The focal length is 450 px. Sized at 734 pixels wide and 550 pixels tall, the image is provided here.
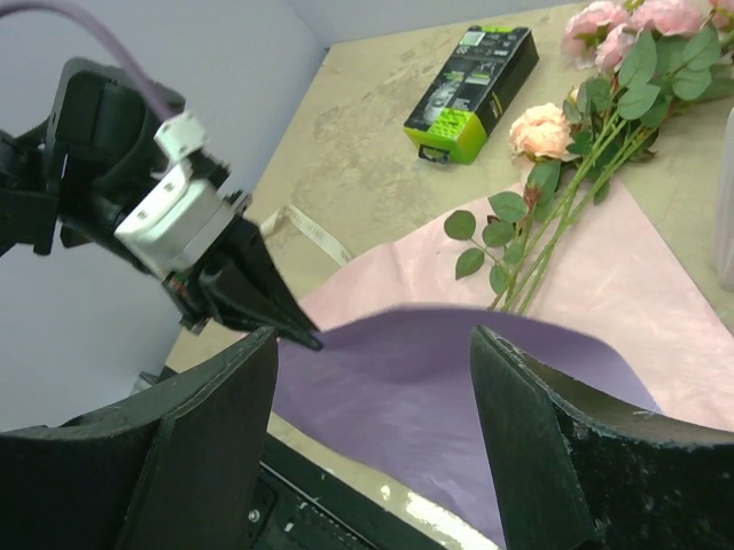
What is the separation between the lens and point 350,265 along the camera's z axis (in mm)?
635

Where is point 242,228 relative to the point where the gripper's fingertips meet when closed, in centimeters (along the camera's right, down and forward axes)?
(-8.2, -5.1, 13.3)

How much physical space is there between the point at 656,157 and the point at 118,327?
31.36 inches

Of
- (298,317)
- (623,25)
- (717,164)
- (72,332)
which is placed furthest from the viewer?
(72,332)

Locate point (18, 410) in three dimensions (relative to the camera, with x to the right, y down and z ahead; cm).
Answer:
(-52.6, 19.0, 65.7)

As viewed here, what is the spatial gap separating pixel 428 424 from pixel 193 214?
345mm

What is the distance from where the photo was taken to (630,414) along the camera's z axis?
0.250ft

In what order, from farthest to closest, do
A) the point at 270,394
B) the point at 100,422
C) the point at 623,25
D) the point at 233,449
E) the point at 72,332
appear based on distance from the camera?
the point at 72,332 → the point at 623,25 → the point at 270,394 → the point at 233,449 → the point at 100,422

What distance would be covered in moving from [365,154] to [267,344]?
2.061 ft

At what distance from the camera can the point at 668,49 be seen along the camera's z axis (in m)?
0.418

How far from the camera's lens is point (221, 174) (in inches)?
9.50

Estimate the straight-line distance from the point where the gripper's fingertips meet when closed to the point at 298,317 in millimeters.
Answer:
197

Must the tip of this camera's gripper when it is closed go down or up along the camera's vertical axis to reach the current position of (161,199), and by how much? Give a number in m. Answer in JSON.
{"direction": "up", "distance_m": 0.058}

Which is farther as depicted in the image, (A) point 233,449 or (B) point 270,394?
(B) point 270,394

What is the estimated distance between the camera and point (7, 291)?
2.032 ft

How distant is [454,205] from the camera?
58.6cm

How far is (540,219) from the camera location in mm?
507

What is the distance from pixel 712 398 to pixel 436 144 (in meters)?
0.410

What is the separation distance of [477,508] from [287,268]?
435 millimetres

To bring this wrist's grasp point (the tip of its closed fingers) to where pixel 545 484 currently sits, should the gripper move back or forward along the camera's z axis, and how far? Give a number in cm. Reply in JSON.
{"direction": "back", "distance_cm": 6.7}

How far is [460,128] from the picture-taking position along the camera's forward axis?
0.562 m

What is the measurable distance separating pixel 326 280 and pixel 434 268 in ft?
0.560

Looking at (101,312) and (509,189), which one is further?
(101,312)

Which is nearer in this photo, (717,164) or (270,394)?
(270,394)

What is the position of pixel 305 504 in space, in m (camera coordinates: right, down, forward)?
(-0.082, 0.260, 0.522)

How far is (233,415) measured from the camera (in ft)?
0.339

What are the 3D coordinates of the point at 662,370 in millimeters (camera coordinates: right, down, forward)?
(252, 78, 393)
